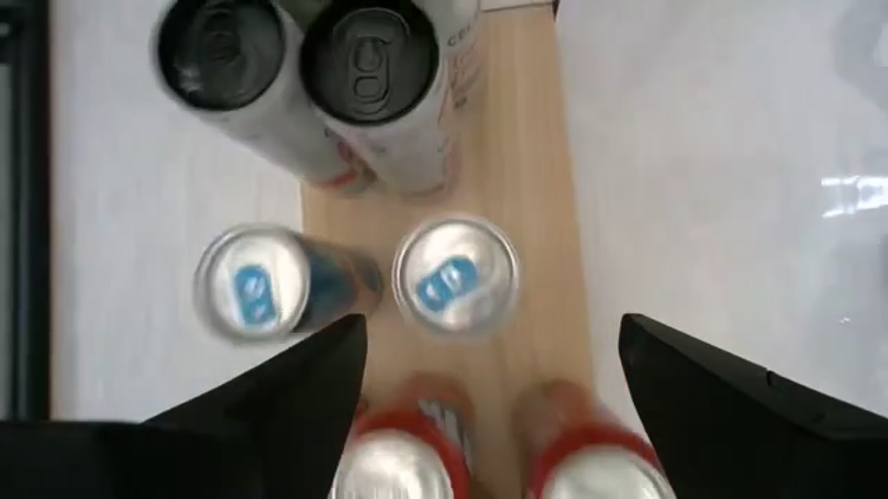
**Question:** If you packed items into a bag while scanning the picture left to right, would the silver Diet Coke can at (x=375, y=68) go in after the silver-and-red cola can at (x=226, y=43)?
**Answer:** yes

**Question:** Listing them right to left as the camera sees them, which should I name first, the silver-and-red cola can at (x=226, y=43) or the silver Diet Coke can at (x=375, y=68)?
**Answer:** the silver Diet Coke can

